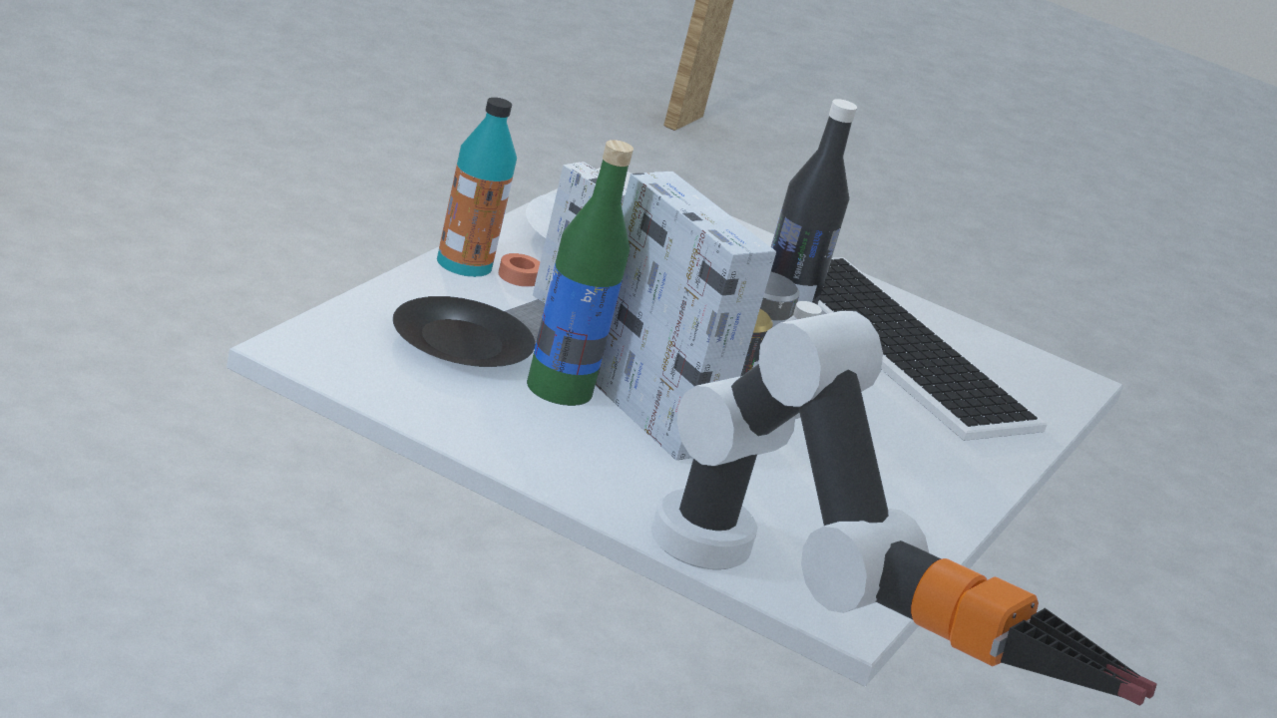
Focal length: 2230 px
I'd like the distance from the camera to the box at pixel <679, 302>. A rough figure will do.

8 feet

distance the spot at pixel <884, 309> and the spot at pixel <869, 450>
A rough figure will do.

3 feet

Where along the depth axis is the spot at pixel <672, 407>, counting from the camera? A rough figure will do.

8 feet

Give me the depth of the bottle at pixel <584, 289>. A rough figure will do.

8 feet

In three-dimensional space, how far apart are the spot at pixel <811, 111> and the box at pixel <679, 302>? A rough figure will do.

11 feet

Estimate how far from the lens the spot at pixel <884, 309> is. A rough figure will do.

9 feet

Report the depth value at the spot at pixel <630, 247>. A rough figure will do.

8 feet

whats closer to the camera the spot at pixel <699, 507> or the spot at pixel <748, 140>

the spot at pixel <699, 507>

